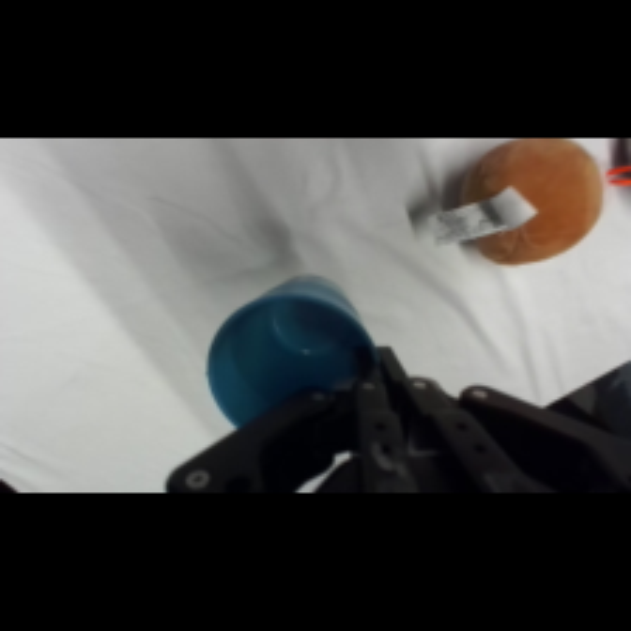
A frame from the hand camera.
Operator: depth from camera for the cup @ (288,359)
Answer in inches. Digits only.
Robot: 8
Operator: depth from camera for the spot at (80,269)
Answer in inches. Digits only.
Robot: 11
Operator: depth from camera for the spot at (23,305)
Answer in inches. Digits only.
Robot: 11
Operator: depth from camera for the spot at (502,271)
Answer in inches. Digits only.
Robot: 14
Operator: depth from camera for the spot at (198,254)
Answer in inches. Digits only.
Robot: 12
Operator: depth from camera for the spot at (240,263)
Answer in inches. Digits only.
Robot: 12
